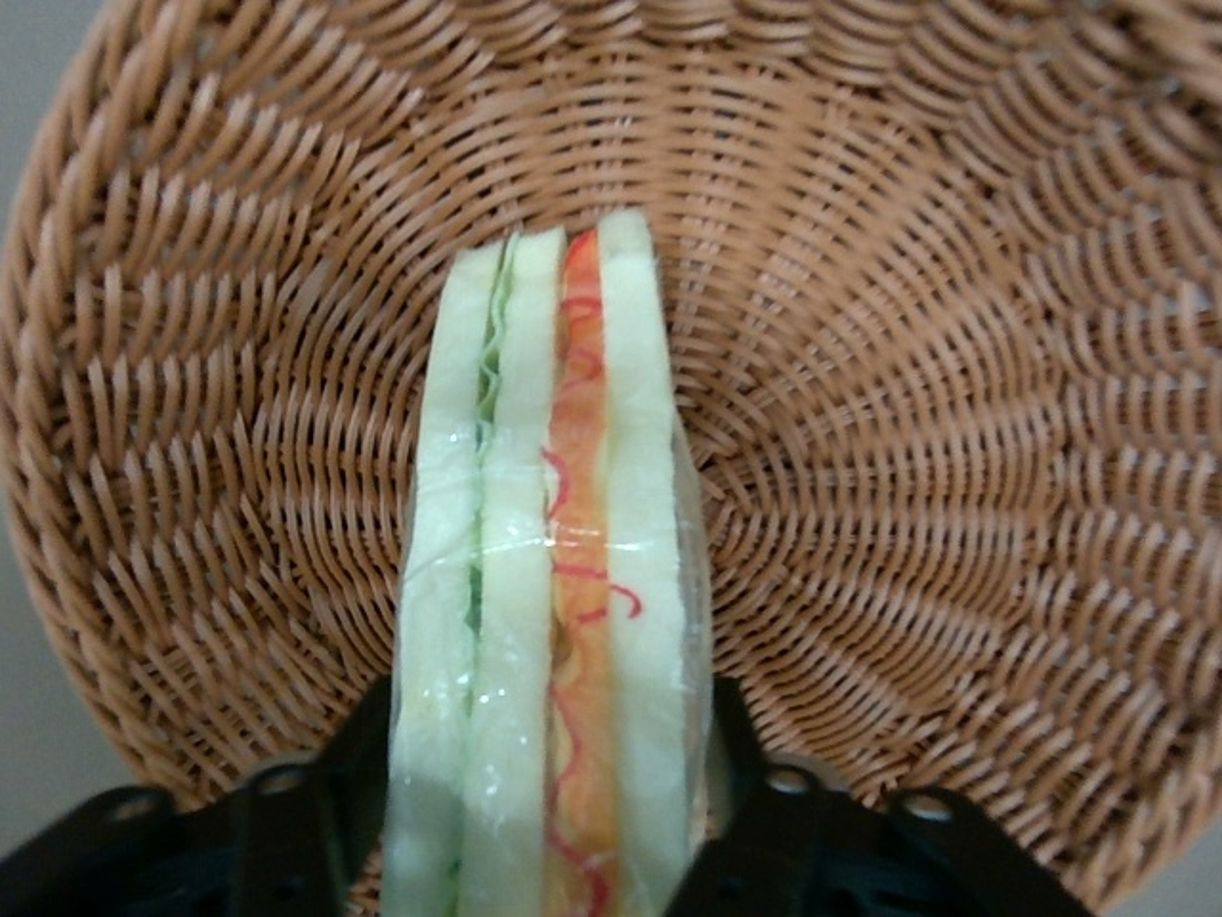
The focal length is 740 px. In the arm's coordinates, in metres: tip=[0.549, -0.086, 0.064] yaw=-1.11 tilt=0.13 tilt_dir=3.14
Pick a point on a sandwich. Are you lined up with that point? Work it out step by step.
Sandwich: at (552, 631)
Where the gripper would land: (582, 602)
Offset right in the image ≈ 0.003 m
Offset up in the image ≈ 0.035 m (as if seen from straight overhead; perspective puts the point's pixel below the landing spot)
Image right, in the arm's axes = (cos(yaw), sin(yaw)) = (cos(-1.11), sin(-1.11)) = (0.445, -0.896)
Image up, in the arm's axes = (-sin(yaw), cos(yaw)) = (0.896, 0.445)
Move = offset right * image right + offset up * image up = 0.003 * (0.445, -0.896) + 0.035 * (0.896, 0.445) = (0.033, 0.013) m
Target = tip + move = (0.549, -0.086) + (0.033, 0.013) = (0.582, -0.073) m
Length of the move = sqrt(0.033^2 + 0.013^2) = 0.035 m
Lined up (within 0.02 m)? 0.035 >= 0.02, so no
